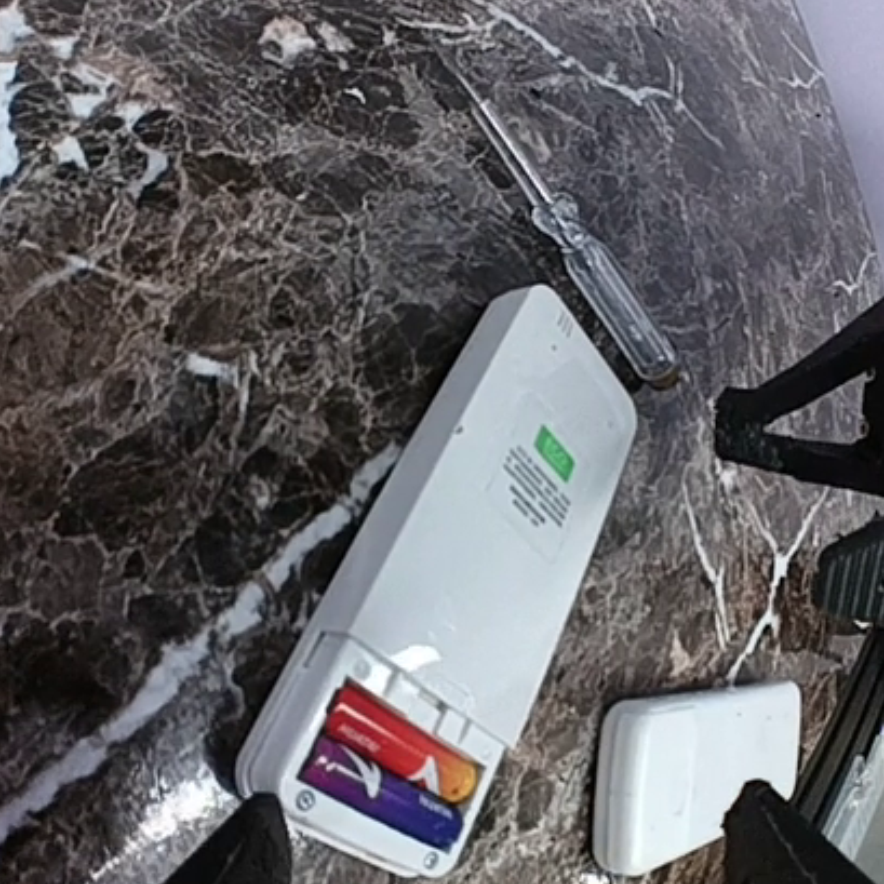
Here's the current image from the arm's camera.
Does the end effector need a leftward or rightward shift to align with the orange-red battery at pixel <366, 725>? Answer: Left.
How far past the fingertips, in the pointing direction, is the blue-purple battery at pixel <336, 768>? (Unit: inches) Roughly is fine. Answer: About 1 inch.
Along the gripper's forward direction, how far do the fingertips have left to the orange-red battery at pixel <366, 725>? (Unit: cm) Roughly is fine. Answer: About 3 centimetres.
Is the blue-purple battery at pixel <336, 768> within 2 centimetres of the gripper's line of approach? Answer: No.
